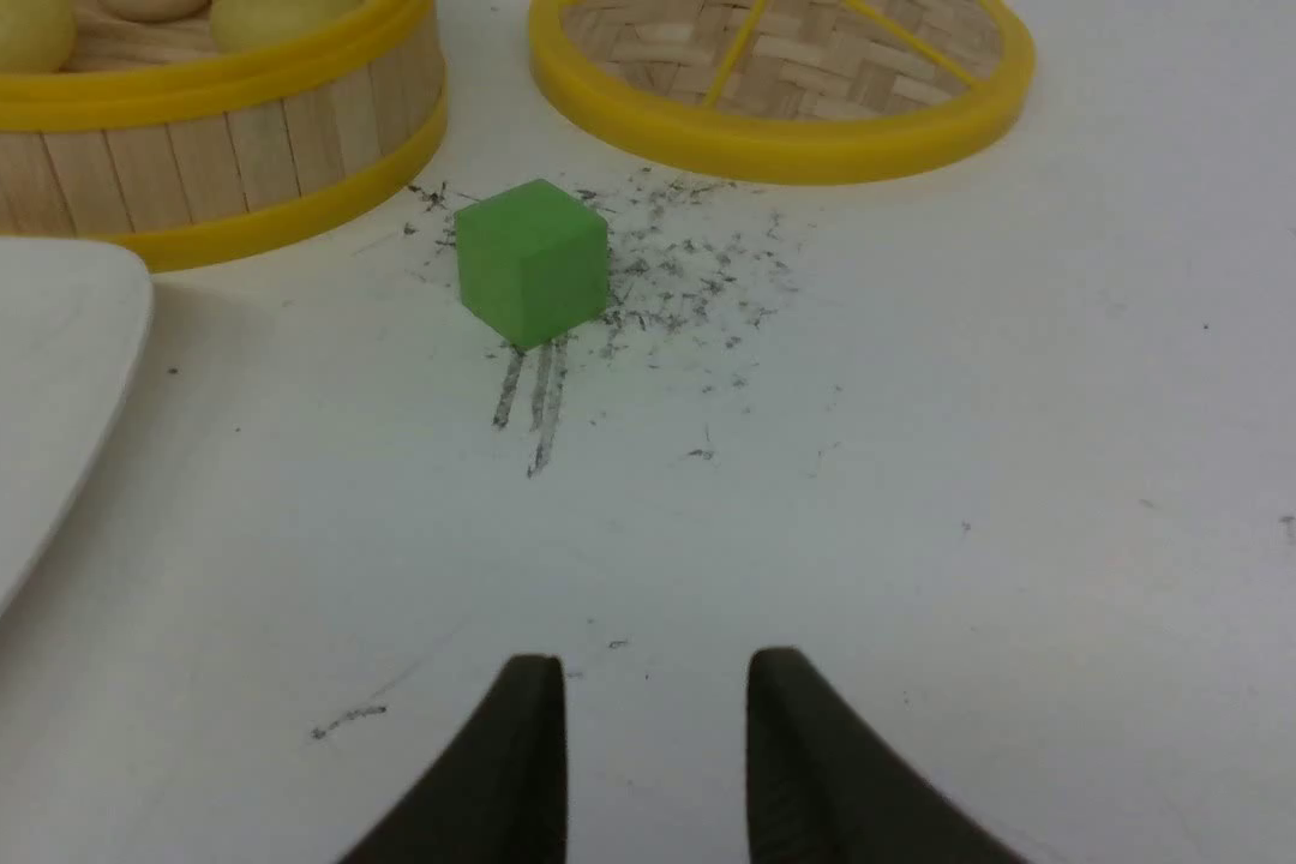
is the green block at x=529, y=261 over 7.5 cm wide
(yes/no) no
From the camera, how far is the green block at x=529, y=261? It's 0.320 m away.
